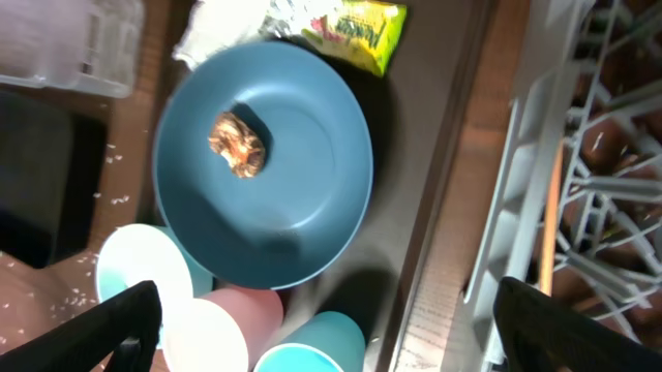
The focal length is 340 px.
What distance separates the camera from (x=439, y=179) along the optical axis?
27.4cm

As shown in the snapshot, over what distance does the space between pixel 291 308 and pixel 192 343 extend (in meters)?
0.094

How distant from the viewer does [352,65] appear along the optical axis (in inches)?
11.57

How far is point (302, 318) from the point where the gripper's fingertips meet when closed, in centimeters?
24.0

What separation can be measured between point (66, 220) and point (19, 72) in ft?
0.536

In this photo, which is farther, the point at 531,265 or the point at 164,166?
the point at 164,166

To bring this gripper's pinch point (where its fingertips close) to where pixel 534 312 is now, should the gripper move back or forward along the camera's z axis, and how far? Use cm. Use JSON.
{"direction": "back", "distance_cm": 2.0}

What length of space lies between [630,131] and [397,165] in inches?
6.22

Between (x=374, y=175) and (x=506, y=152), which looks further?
(x=374, y=175)

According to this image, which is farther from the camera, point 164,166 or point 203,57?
point 203,57

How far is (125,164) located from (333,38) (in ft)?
0.898

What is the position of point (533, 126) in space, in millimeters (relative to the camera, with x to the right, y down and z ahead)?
(121, -34, 196)

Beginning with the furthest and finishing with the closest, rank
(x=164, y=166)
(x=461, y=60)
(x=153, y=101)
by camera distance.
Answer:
(x=153, y=101) > (x=164, y=166) > (x=461, y=60)

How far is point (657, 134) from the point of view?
22.5cm

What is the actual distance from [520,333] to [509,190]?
5.97 inches

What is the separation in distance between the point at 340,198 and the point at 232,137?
11.2cm

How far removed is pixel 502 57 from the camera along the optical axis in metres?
0.258

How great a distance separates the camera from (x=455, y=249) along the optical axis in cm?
27.2

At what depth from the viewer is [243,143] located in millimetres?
303

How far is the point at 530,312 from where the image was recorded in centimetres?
7.6

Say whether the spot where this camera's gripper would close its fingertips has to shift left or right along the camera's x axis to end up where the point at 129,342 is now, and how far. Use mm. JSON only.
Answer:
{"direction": "left", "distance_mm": 47}

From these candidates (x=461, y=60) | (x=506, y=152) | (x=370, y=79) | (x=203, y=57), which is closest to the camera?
(x=506, y=152)

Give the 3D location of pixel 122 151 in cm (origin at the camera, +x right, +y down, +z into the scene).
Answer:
(-23.5, -3.8, 38.3)

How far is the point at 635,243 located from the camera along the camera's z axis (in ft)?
0.728

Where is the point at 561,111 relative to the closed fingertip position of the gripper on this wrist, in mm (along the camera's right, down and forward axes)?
(115, -71, 68)

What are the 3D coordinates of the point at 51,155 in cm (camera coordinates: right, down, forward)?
(-34.7, -3.6, 41.8)

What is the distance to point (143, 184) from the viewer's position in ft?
1.225
